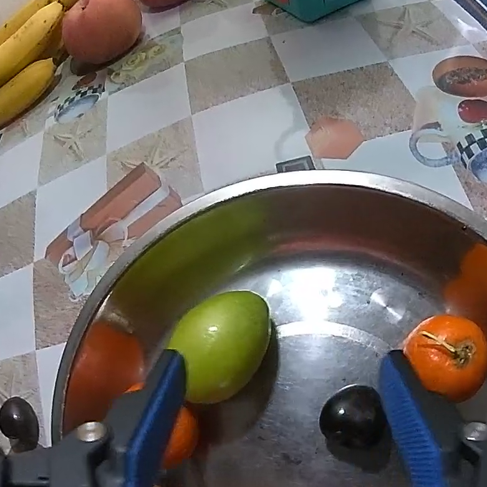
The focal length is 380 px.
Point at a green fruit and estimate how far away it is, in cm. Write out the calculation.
Location: (221, 338)
Edges: (207, 298), (239, 389)
Size in the image = √((239 − 207)² + (389 − 298)²) = 96 px
Actual size ≈ 4.0 cm
Depth = focal length × actual size ÷ size in the image = 380 × 4.0 ÷ 96 = 15.8 cm
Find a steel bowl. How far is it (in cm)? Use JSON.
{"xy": [349, 256], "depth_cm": 17.9}
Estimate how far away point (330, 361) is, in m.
0.169
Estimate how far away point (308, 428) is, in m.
0.160
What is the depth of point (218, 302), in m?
0.158
